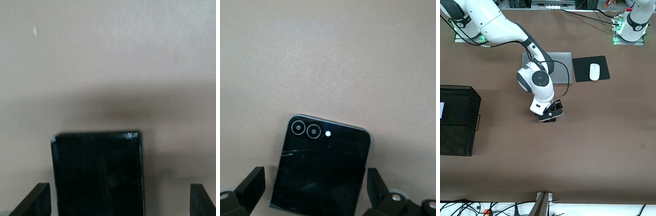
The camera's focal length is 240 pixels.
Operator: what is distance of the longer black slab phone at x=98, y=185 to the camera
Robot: Its depth is about 18.2 centimeters.
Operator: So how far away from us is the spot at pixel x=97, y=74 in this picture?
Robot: 18.1 centimeters or so.
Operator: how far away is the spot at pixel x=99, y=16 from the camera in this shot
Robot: Looks like 17.2 centimeters.
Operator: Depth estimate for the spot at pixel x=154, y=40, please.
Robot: 16.9 centimeters from the camera.
